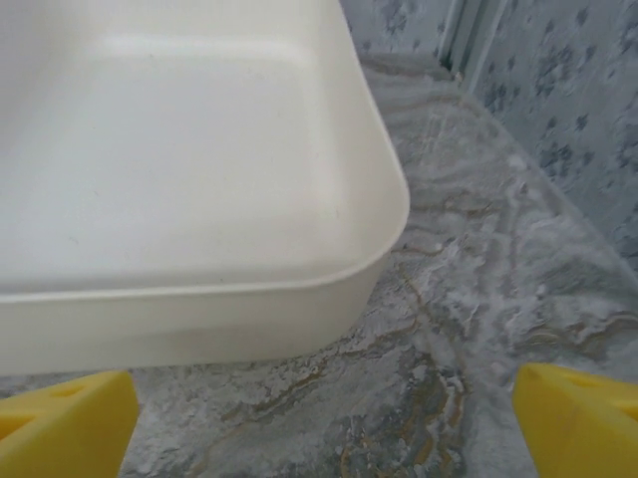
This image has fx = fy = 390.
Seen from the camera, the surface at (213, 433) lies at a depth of 16.5 cm.
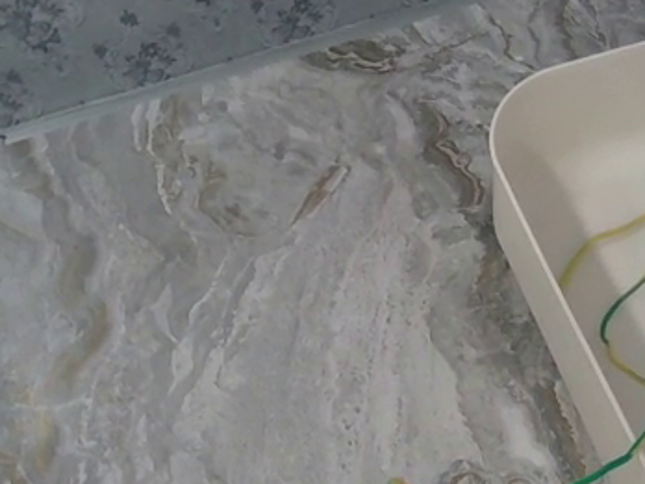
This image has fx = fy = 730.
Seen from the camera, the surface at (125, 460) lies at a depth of 36.3 cm.
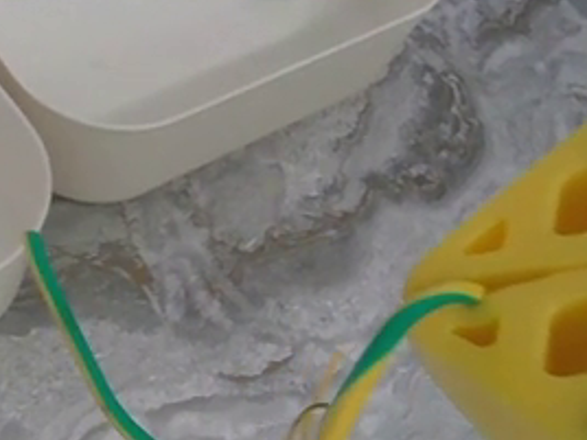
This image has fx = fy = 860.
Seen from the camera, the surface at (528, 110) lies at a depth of 57.1 cm.
